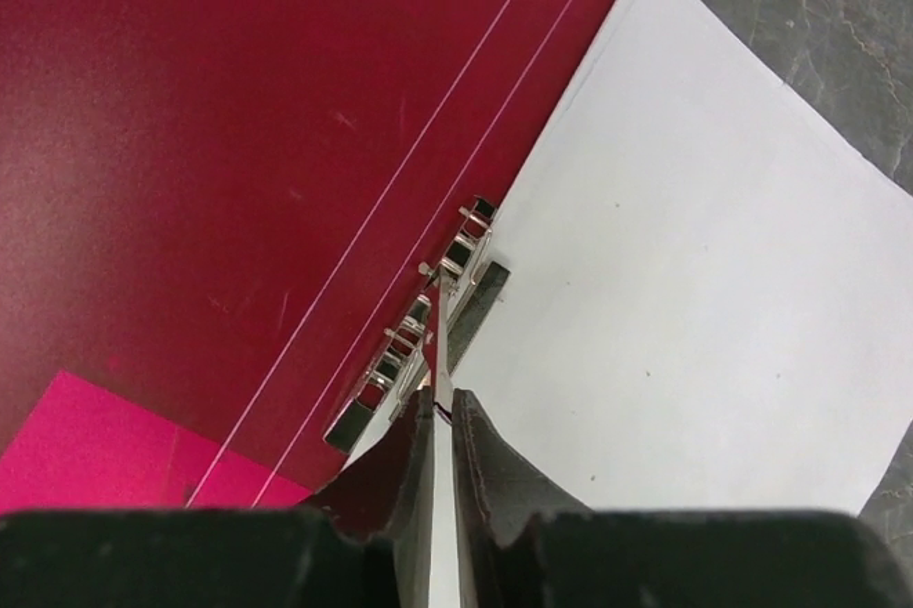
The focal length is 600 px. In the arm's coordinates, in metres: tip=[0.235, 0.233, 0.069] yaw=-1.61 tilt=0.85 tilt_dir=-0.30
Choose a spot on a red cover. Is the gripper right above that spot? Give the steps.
Red cover: pixel (173, 173)
Where the gripper would land: (400, 373)
Gap right in the image: about -0.069 m
Gap up in the image: about 0.063 m
Image right, in the arm's axes = (cos(yaw), sin(yaw)) = (cos(-1.61), sin(-1.61)) = (-0.039, -0.999)
Image up, in the arm's axes = (-sin(yaw), cos(yaw)) = (0.999, -0.039)
Move = gap right * image right + gap up * image up = -0.069 * (-0.039, -0.999) + 0.063 * (0.999, -0.039) = (0.066, 0.066) m
Target = tip + move = (0.235, 0.233) + (0.066, 0.066) = (0.301, 0.299) m
Length of the move = sqrt(0.066^2 + 0.066^2) = 0.093 m
Lined up (within 0.02 m)? 0.093 >= 0.02, so no
